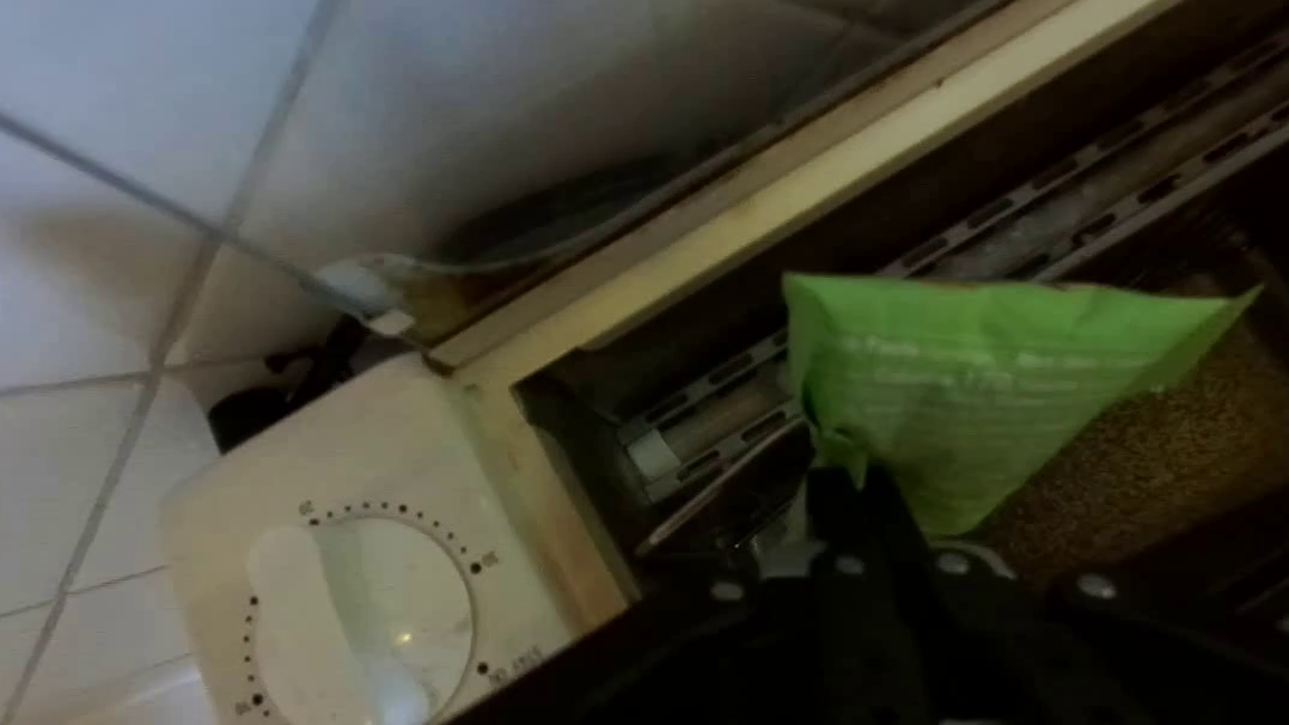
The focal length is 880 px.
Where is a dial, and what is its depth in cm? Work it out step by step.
Pixel: (362, 634)
Endpoints: (256, 643), (472, 623)
Span in the image = sqrt((472 - 256)^2 + (643 - 623)^2) = 217 px
Physical span: about 3.9 cm
Distance from the camera = focal length * physical span / span in the image = 880 * 3.9 / 217 = 15.8 cm
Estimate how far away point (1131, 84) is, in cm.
23.7
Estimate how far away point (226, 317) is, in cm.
16.3
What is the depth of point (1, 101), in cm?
10.3
